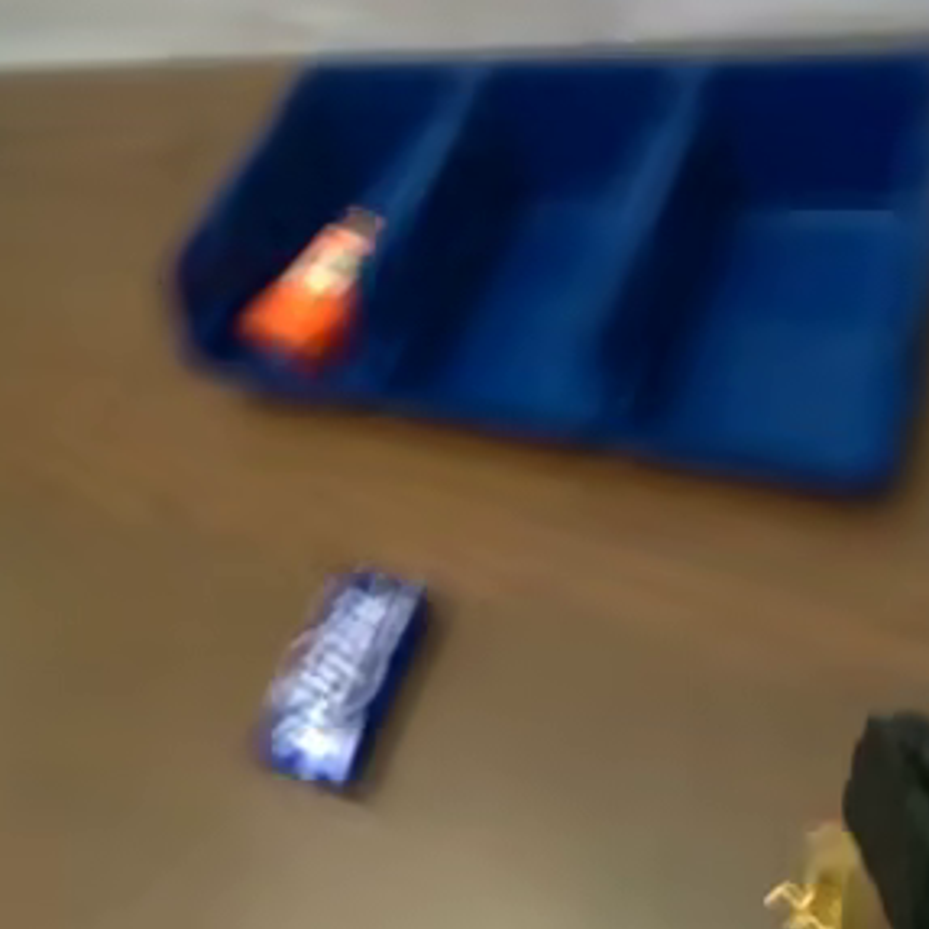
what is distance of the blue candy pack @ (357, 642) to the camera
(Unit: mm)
The blue candy pack @ (357, 642) sits about 381 mm away.
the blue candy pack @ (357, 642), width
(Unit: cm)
Maybe 4.1 cm.
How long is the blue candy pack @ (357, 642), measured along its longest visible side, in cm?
Looks like 7.7 cm.
